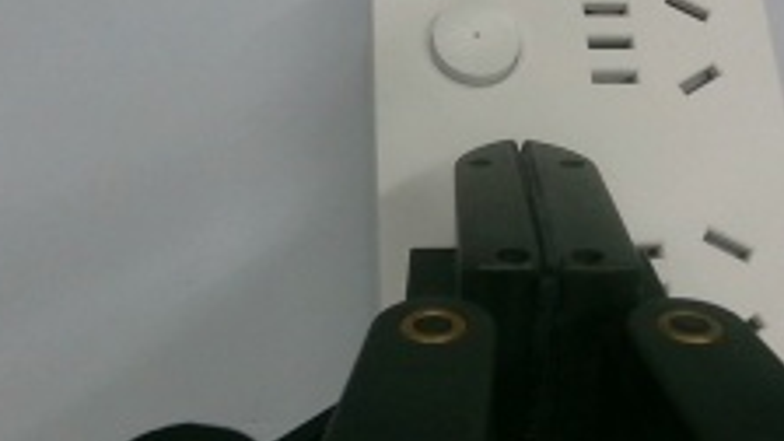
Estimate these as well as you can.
[INFO] the round button z distance from camera (metres): 0.130
[INFO] the round button breadth (metres): 0.015
